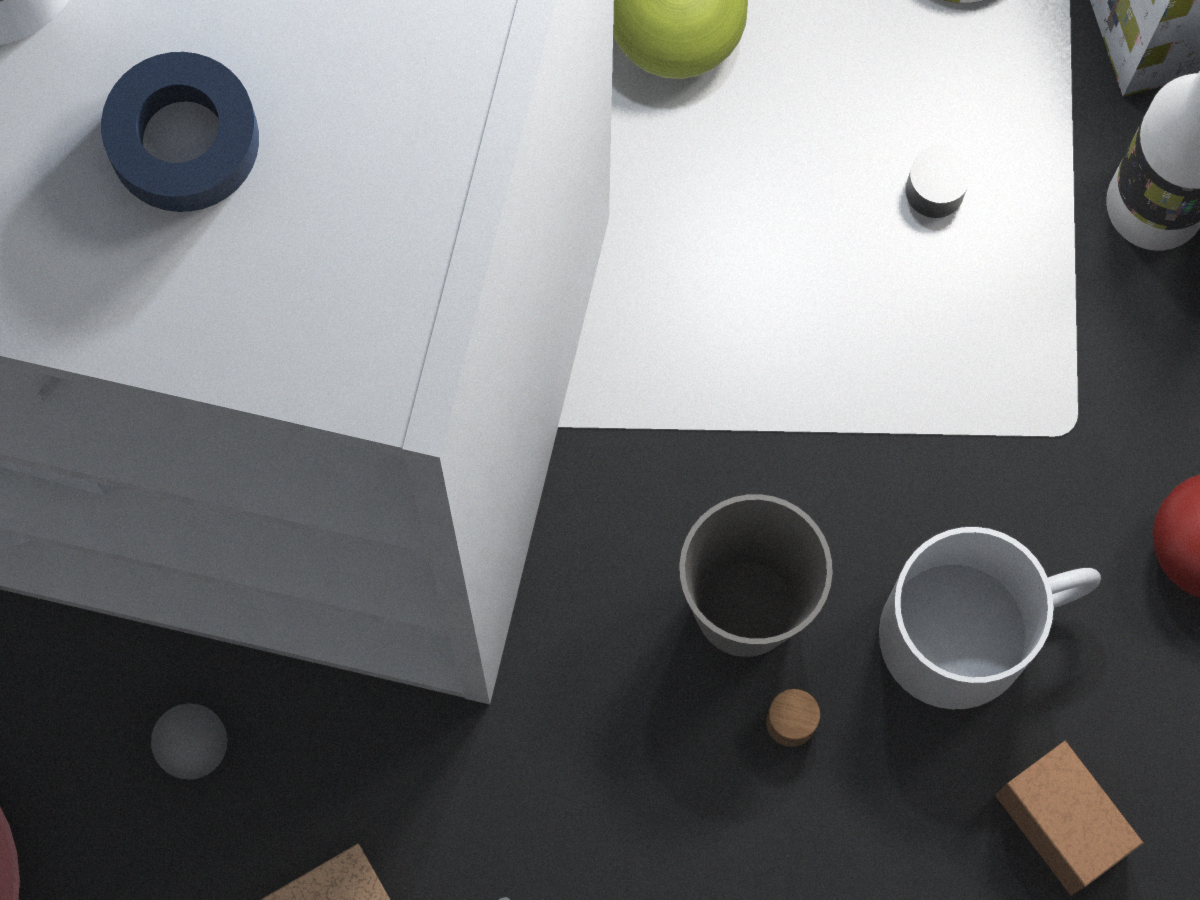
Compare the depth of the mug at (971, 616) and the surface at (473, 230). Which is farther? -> the mug at (971, 616)
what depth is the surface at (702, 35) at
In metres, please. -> about 1.77 meters
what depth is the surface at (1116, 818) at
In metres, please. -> about 1.68 meters
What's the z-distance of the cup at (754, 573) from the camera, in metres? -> about 1.76 meters
